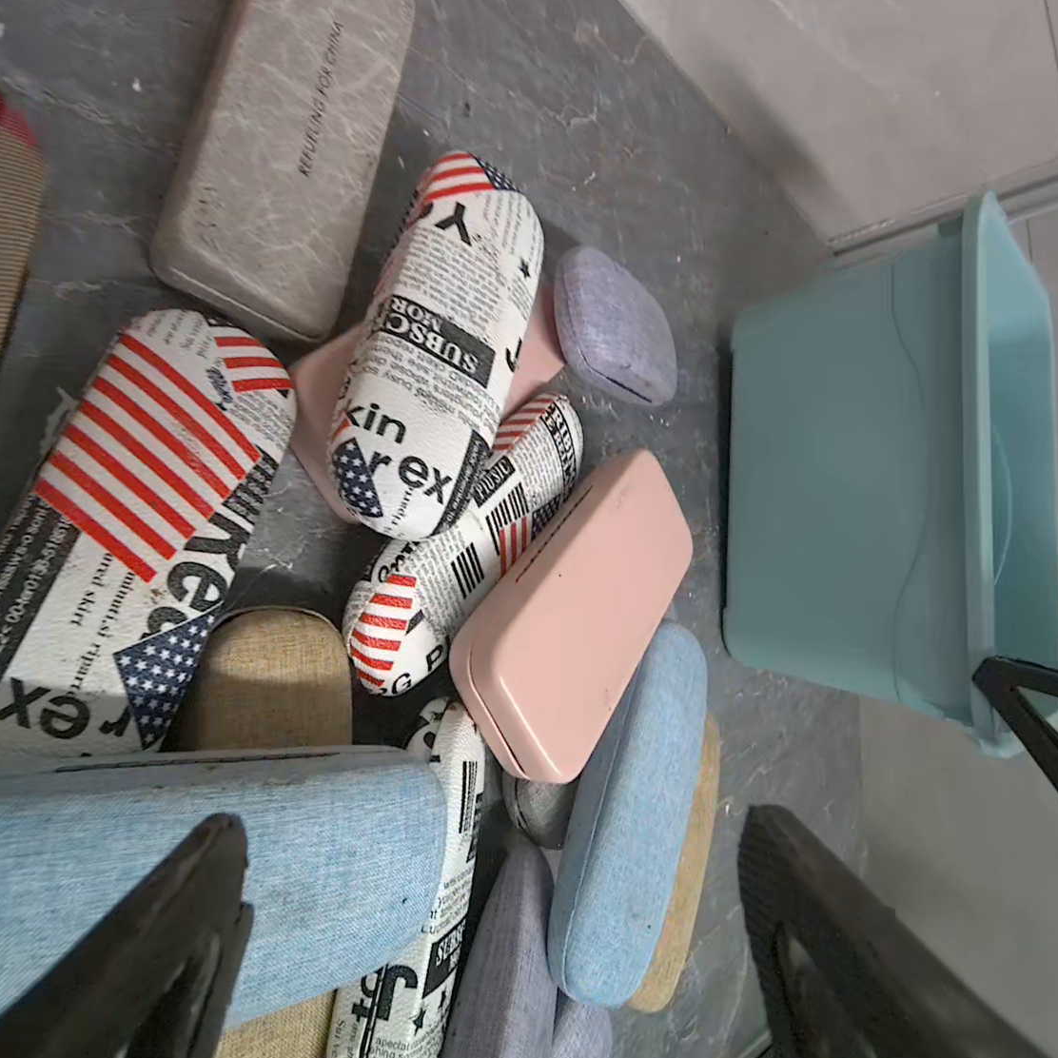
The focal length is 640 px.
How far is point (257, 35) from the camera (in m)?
0.231
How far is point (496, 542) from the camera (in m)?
0.283
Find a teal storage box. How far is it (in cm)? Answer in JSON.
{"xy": [895, 526], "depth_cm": 39.0}
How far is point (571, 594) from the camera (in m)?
0.274
